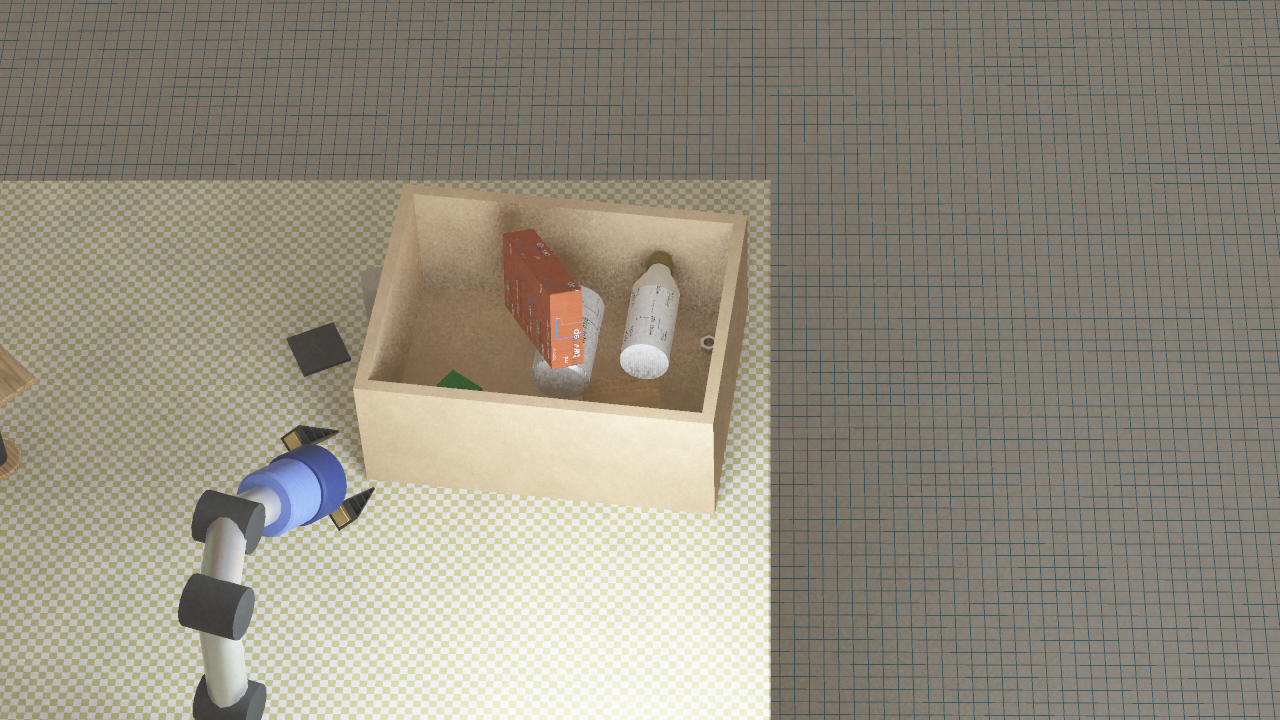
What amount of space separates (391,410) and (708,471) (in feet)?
1.174

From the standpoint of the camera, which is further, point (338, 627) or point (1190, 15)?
point (1190, 15)

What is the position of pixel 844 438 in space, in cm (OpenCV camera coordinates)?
(28.0, 10.7, 466.6)

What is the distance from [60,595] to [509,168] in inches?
54.28

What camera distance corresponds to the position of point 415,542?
3.833 metres

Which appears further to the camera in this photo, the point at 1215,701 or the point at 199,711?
the point at 1215,701

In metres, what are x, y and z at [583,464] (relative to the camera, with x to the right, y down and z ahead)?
(-0.063, 0.117, 3.805)

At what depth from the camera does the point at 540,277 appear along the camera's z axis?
3.766m

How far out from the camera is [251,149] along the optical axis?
5.022m

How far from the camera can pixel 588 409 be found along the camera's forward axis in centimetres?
372.8

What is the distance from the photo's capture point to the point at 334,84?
5097 mm

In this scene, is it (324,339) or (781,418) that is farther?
(781,418)

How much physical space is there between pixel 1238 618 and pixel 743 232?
101.4 centimetres

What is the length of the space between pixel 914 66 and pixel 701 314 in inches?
46.59

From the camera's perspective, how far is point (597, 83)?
200.13 inches

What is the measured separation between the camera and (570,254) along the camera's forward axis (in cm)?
397.2

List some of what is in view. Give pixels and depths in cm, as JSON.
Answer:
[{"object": "box", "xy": [543, 298], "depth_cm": 375.4}]

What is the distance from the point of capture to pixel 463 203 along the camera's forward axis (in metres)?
3.927
